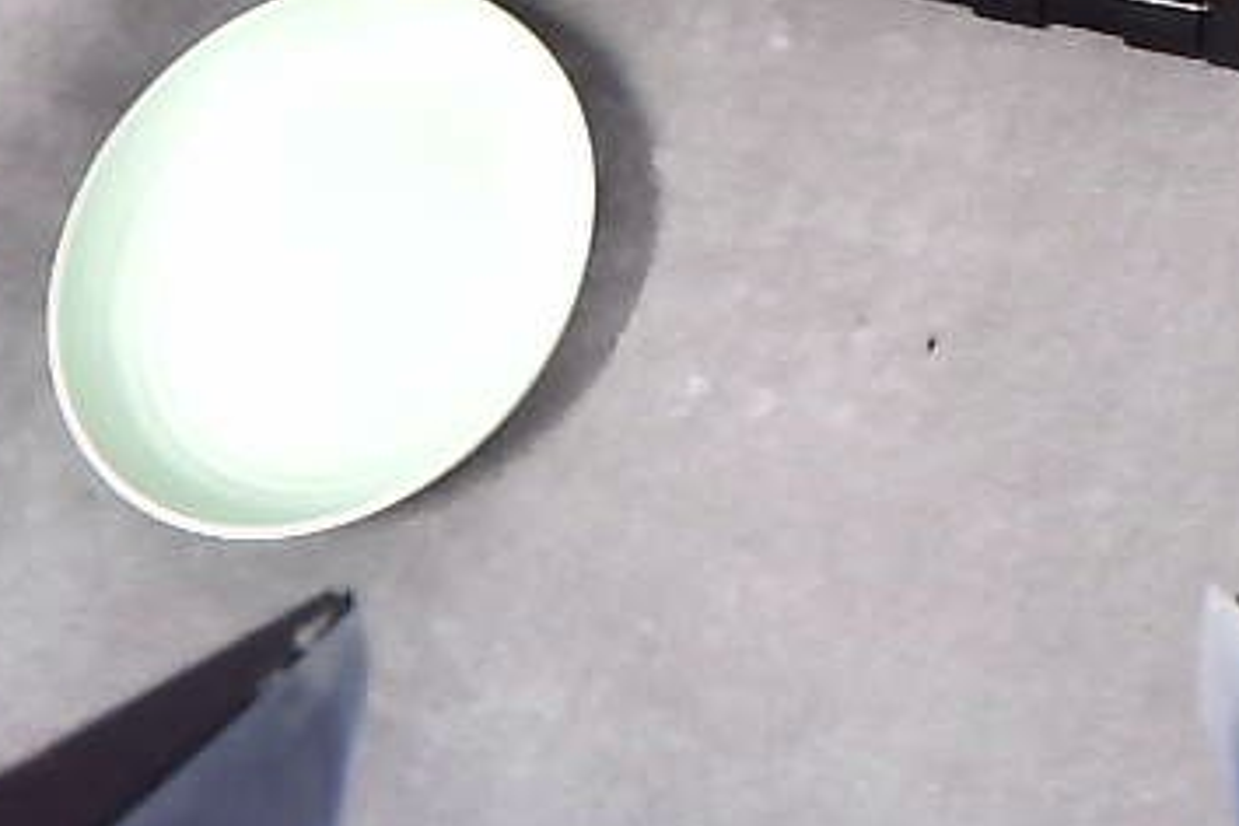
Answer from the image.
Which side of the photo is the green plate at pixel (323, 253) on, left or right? Left
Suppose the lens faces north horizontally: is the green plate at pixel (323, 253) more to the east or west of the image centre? West
